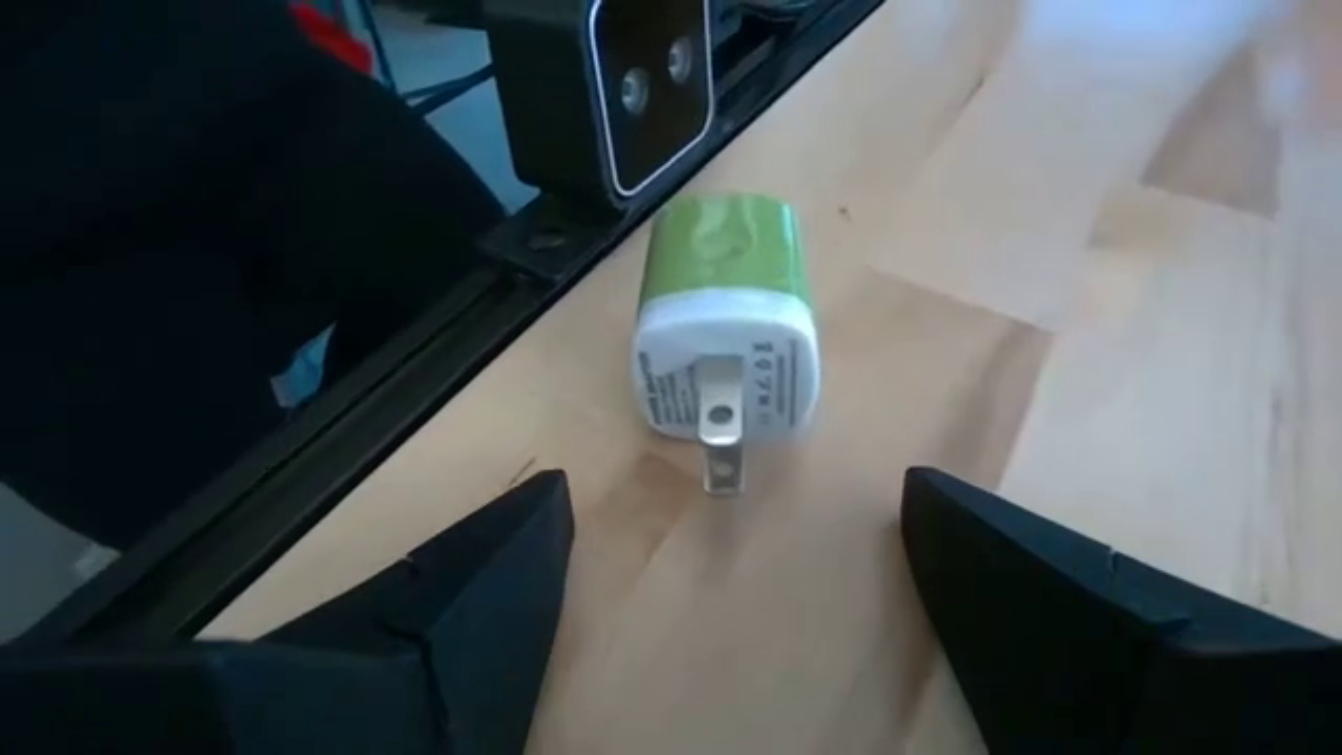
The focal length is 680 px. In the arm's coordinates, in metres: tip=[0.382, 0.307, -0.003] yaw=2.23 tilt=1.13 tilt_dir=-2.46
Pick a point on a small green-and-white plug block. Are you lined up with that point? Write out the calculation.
Small green-and-white plug block: pixel (724, 324)
Spot straight below the gripper: (751, 493)
Offset right in the image: about -0.003 m
Offset up in the image: about 0.014 m
Image right, in the arm's axes = (cos(yaw), sin(yaw)) = (cos(2.23), sin(2.23)) = (-0.612, 0.790)
Image up, in the arm's axes = (-sin(yaw), cos(yaw)) = (-0.790, -0.612)
Move = offset right * image right + offset up * image up = -0.003 * (-0.612, 0.790) + 0.014 * (-0.790, -0.612) = (-0.009, -0.011) m
Goal = tip + move = (0.382, 0.307) + (-0.009, -0.011) = (0.373, 0.296) m
Length of the move = sqrt((-0.009)^2 + (-0.011)^2) = 0.014 m
Lined up (within 0.02 m)? 0.014 < 0.02, so yes
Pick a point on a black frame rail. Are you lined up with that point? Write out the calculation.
Black frame rail: pixel (527, 275)
Spot straight below the gripper: (751, 493)
Offset right in the image: about -0.045 m
Offset up in the image: about 0.055 m
Image right, in the arm's axes = (cos(yaw), sin(yaw)) = (cos(2.23), sin(2.23)) = (-0.612, 0.790)
Image up, in the arm's axes = (-sin(yaw), cos(yaw)) = (-0.790, -0.612)
Move = offset right * image right + offset up * image up = -0.045 * (-0.612, 0.790) + 0.055 * (-0.790, -0.612) = (-0.016, -0.069) m
Goal = tip + move = (0.382, 0.307) + (-0.016, -0.069) = (0.366, 0.238) m
Length of the move = sqrt((-0.016)^2 + (-0.069)^2) = 0.071 m
Lined up (within 0.02 m)? 0.071 >= 0.02, so no
